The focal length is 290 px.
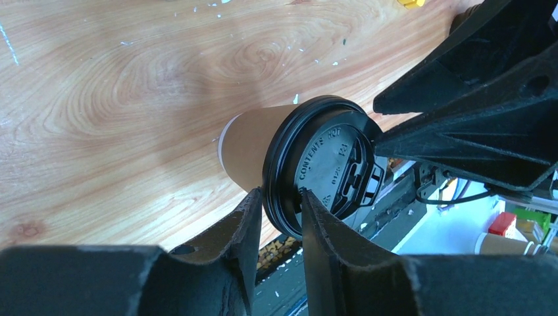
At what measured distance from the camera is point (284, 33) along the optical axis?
0.246 metres

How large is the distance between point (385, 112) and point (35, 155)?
0.212 metres

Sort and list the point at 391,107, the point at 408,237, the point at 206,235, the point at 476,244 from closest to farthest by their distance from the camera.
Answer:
the point at 206,235 < the point at 391,107 < the point at 408,237 < the point at 476,244

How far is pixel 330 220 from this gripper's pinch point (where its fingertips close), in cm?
5.2

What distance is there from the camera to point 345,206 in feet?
0.583

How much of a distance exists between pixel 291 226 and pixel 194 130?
0.109 meters

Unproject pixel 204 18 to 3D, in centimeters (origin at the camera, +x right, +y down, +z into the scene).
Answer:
(-5.7, -10.2, 20.3)

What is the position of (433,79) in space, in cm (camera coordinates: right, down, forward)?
(8.6, -4.7, 16.3)

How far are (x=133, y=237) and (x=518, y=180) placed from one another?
0.783ft

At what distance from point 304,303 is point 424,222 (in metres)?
0.273

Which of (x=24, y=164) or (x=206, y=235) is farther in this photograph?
(x=24, y=164)

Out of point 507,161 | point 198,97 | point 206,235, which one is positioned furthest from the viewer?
point 198,97

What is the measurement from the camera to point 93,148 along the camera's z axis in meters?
0.177

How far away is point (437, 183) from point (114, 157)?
45.9cm

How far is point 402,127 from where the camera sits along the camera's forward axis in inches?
5.97

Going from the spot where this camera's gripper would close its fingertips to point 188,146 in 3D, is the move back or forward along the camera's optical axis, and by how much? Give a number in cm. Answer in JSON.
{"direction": "forward", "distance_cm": 6.4}

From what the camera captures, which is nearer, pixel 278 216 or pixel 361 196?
pixel 278 216

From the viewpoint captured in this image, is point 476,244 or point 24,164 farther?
point 476,244

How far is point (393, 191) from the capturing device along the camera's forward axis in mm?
405

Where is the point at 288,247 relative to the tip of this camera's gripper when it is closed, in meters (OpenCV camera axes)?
(0.006, 0.080, 0.171)

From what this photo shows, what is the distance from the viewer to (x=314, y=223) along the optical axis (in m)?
0.097

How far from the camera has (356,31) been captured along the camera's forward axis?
0.299 metres

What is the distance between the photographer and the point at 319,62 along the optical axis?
27.6cm

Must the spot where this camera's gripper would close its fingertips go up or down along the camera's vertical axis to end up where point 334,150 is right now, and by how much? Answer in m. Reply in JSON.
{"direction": "up", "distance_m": 0.023}

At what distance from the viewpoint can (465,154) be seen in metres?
0.152

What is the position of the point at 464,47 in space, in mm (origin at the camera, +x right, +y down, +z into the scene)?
(93, -58, 145)

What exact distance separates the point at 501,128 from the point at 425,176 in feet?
1.089
